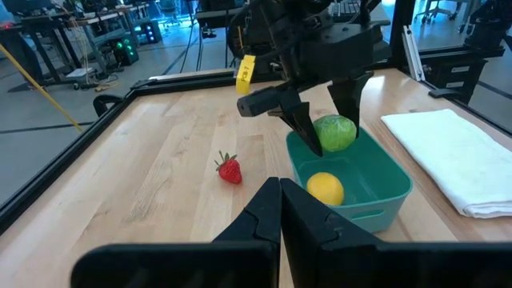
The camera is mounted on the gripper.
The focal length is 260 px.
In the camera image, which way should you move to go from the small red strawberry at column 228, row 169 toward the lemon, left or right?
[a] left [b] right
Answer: b
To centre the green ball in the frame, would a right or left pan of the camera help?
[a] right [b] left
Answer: a
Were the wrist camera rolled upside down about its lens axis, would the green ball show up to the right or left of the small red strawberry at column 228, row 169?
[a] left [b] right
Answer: a
